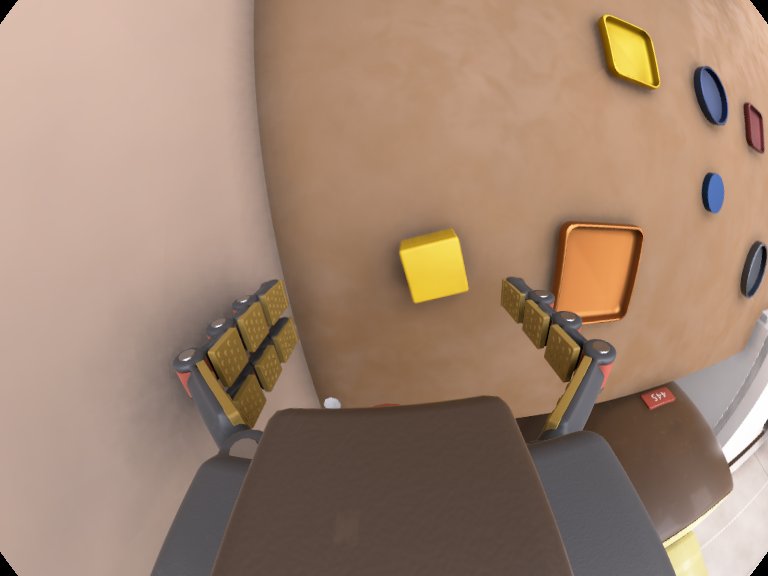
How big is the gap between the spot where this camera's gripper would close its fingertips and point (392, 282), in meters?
0.053

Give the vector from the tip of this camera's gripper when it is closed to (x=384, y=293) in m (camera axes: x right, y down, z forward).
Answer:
(-0.006, -0.004, 0.057)

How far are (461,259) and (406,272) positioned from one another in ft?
0.123

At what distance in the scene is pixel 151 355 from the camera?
90mm

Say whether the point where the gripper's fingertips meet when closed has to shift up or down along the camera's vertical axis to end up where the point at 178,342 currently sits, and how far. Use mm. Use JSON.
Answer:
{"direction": "down", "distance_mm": 18}

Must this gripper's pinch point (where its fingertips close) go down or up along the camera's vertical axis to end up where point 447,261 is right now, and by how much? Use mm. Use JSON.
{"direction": "up", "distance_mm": 25}

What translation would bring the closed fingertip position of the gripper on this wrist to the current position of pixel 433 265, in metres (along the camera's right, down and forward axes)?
(0.026, -0.023, 0.013)

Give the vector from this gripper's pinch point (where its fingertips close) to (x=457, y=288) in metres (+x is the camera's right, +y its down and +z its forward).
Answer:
(0.043, -0.008, 0.019)

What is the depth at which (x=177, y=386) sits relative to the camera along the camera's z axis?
10.3cm

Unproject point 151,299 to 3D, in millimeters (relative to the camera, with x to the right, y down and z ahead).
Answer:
(-101, 5, 93)

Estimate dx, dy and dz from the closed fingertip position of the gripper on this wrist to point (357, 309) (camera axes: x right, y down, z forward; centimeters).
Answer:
(-2.9, 1.0, 6.5)

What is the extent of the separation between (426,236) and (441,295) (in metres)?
0.043

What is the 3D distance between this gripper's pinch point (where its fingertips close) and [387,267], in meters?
0.053

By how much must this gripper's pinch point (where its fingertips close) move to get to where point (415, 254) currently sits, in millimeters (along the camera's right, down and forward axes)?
(14, -30, 12)

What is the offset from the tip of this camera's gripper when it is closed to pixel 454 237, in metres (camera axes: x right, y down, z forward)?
(0.038, -0.040, 0.005)

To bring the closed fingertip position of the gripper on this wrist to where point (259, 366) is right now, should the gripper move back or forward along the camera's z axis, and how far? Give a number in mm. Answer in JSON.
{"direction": "back", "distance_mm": 43}

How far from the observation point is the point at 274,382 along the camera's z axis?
138 millimetres

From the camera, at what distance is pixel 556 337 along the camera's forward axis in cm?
10.2

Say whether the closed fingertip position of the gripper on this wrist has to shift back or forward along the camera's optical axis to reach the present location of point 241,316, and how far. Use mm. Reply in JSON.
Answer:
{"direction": "back", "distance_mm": 50}
